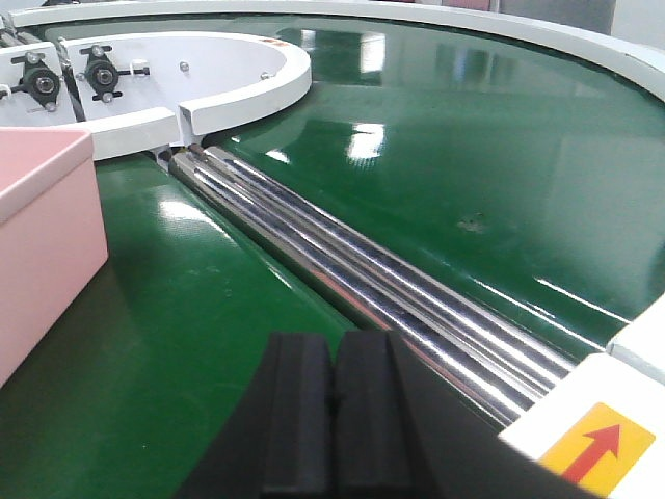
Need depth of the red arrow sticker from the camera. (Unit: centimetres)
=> 23.9
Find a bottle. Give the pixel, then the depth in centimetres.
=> not found
